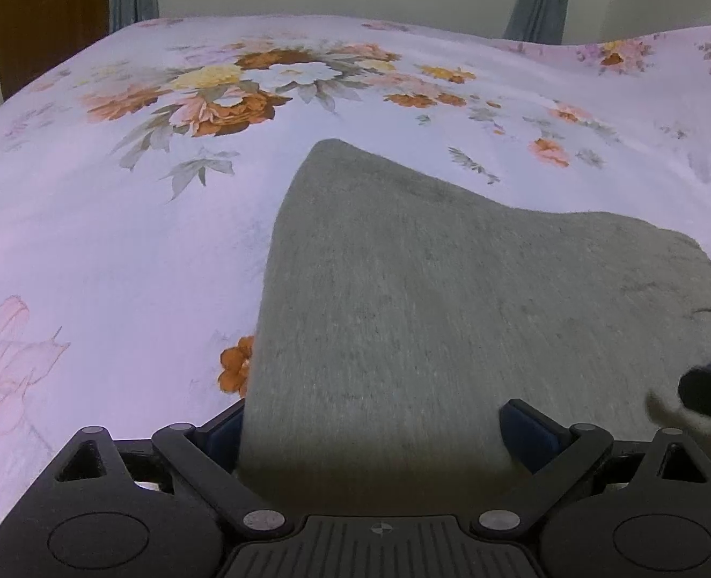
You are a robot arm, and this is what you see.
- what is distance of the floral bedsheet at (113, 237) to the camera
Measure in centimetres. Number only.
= 23.8
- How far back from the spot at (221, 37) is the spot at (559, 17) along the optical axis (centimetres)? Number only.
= 71.3
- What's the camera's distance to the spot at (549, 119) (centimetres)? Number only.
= 48.3
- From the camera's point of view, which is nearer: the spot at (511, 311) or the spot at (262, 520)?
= spot at (262, 520)
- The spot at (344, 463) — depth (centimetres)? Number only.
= 11.0
